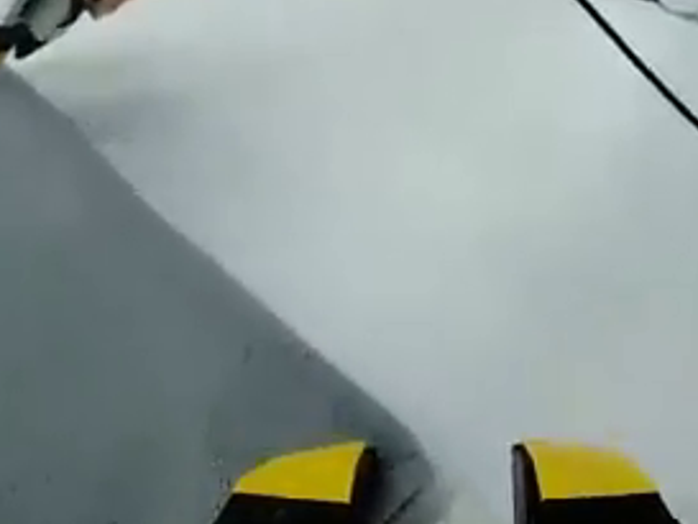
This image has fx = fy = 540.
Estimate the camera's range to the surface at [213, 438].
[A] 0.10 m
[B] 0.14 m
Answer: B
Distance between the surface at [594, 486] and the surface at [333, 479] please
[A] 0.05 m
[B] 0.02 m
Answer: A
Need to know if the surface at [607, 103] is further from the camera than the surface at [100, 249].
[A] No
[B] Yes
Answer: B
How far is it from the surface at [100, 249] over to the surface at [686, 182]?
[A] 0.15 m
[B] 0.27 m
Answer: B
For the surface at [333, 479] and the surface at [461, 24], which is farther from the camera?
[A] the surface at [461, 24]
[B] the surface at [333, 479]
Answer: A
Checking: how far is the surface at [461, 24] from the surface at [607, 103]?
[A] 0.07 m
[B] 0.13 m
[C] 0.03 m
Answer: B
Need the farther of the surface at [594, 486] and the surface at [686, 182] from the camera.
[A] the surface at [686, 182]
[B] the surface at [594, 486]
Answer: A
